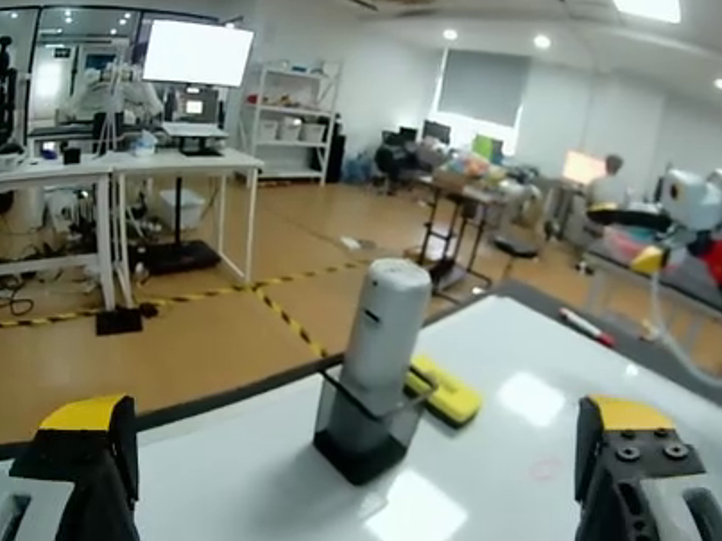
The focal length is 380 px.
Prompt: Out of point x=472, y=395 and point x=74, y=68, which is closer in?
Response: point x=472, y=395

Prompt: how far away is point x=660, y=111 from the camera in this shot
Round it.
Response: 3.3 m

Prompt: Check whether the distance from the camera to point x=232, y=113 exceeds 9 m. (Y/N)
Response: N

Prompt: Please tell me the depth of point x=269, y=420 as seen from the camera. Round it.
Response: 0.4 m

Prompt: what is distance of point x=500, y=271 to the camera
Round it.
Response: 3.2 m

Prompt: Range to point x=642, y=303? Round it.
Response: 2.8 m

